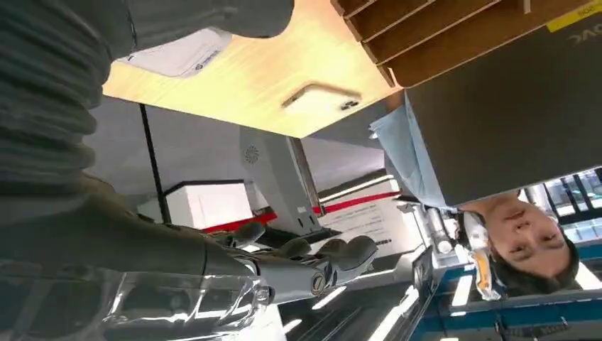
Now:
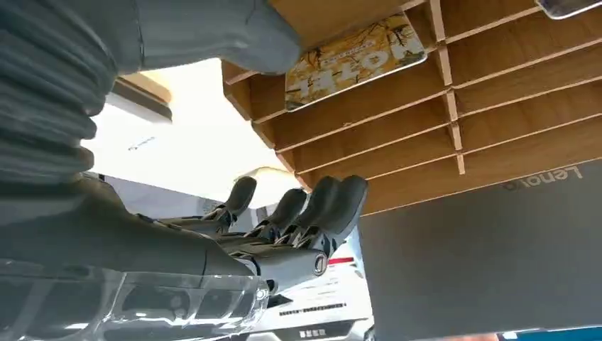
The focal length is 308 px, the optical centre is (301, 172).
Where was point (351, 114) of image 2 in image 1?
out of view
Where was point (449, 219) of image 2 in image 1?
[509, 85]
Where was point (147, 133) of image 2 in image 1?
[211, 47]
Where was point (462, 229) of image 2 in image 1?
[523, 91]
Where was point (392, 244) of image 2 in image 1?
[452, 119]
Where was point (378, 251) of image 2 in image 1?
[439, 128]
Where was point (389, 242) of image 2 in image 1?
[448, 118]
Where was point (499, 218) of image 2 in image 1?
[563, 72]
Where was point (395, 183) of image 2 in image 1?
[457, 41]
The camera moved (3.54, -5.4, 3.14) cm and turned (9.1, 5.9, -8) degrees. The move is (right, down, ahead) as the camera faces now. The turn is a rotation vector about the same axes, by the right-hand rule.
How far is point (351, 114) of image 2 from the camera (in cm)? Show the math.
Same point in image 1: out of view, so can't triangulate
Estimated depth ≈ 17.4 cm
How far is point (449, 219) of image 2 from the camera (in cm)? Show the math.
Same point in image 1: (509, 85)
Lens distortion: small
Without the rotation = (509, 85) rotated by (-9.1, -5.9, 8) degrees = (467, 164)
Disparity in y = 164 - 219 = -55 px
Pixels from centre = 164 - 172 = -8 px
Depth = (focal length * move down - pixels from centre * move ahead) / disparity = (308 * (-5.4) - (-8) * 3.14) / (-55) = (-1663.2 - (-25.12)) / (-55) = -1638.08 / (-55) = 29.8 cm
